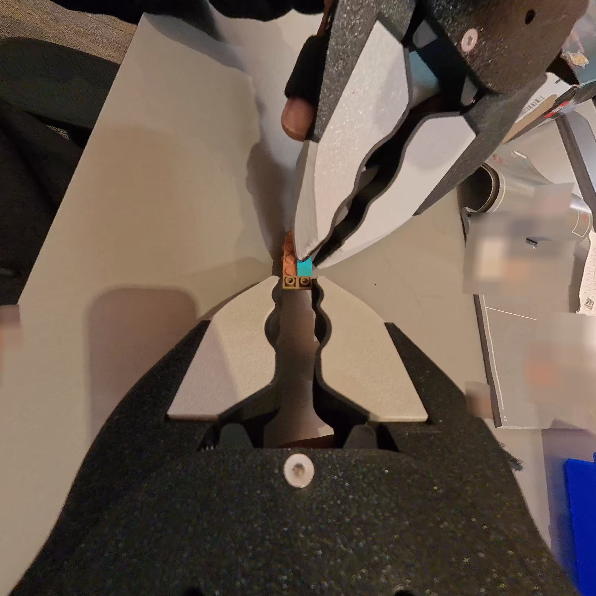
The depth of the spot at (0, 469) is 10 cm.
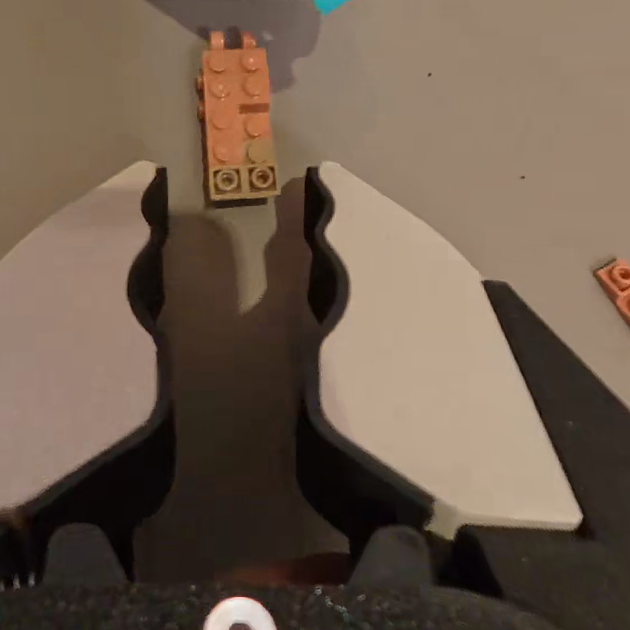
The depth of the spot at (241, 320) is 15 cm.
